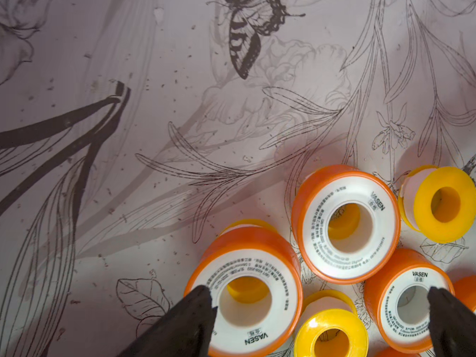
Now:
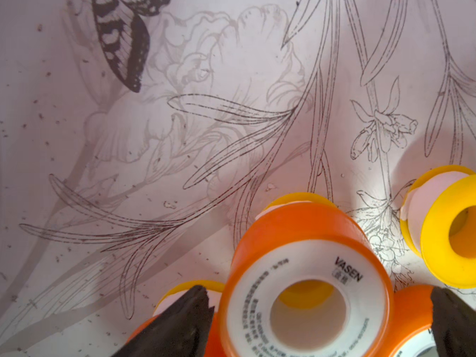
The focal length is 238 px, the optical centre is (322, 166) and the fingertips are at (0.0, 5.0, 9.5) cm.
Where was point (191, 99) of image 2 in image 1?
[278, 90]
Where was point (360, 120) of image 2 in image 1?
[381, 125]
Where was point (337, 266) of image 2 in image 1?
[371, 197]
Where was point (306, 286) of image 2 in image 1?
[345, 217]
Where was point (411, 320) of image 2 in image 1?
[402, 263]
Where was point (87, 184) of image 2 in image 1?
[194, 133]
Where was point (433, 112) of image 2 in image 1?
[424, 129]
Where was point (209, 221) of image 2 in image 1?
[271, 175]
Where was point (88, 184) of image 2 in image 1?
[194, 133]
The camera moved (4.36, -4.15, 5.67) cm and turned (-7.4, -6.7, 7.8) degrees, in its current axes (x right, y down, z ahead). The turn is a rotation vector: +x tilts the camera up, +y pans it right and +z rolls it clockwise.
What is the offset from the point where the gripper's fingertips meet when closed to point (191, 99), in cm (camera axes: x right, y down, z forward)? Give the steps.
Same point in image 1: (278, 90)
Lens distortion: small
Without the rotation = (278, 90) rotated by (7.4, 6.7, -7.8) degrees = (292, 61)
Parallax in x = 292 - 191 = 101 px
Pixels from centre = 292 - 322 = -30 px
Depth = (focal length * move right - pixels from centre * move ahead) / parallax = (238 * 4.36 - (-30) * 5.67) / 101 = (1037.68 - (-170.1)) / 101 = 1207.78 / 101 = 12.0 cm
Right of the camera ~ -6.6 cm
Down from the camera ~ -3.2 cm
From the fingertips = (right, down, depth) - fingertips = (-6.6, -3.2, 12.0) - (0.0, 5.0, 9.5) = (-6.6, -8.2, 2.5) cm
If I closed now, would that point be between the fingertips? no
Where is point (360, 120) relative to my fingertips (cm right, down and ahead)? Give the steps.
Same point in image 1: (381, 125)
Lens distortion: small
Without the rotation = (381, 125) rotated by (7.4, 6.7, -7.8) degrees = (405, 80)
Parallax in x = 405 - 360 = 45 px
Pixels from centre = 405 - 322 = 83 px
Depth = (focal length * move right - pixels from centre * move ahead) / parallax = (238 * 4.36 - 83 * 5.67) / 45 = (1037.68 - 470.61) / 45 = 567.07 / 45 = 12.6 cm
Right of the camera = (x - centre x) * depth / focal length = (360 - 322) * 12.6 / 238 = 2.0 cm
Down from the camera = (y - centre y) * depth / focal length = (120 - 166) * 12.6 / 238 = -2.4 cm
From the fingertips = (right, down, depth) - fingertips = (2.0, -2.4, 12.6) - (0.0, 5.0, 9.5) = (2.0, -7.4, 3.1) cm
If I closed now, would that point be between the fingertips? no
